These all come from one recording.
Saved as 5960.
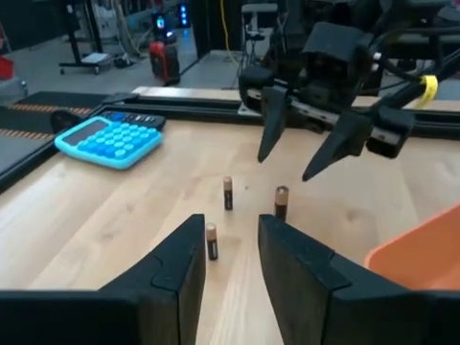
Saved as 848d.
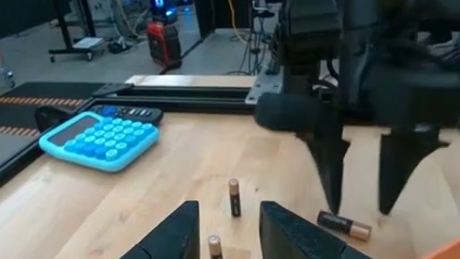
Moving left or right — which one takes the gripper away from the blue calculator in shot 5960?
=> right
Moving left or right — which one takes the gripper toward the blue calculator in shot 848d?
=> left
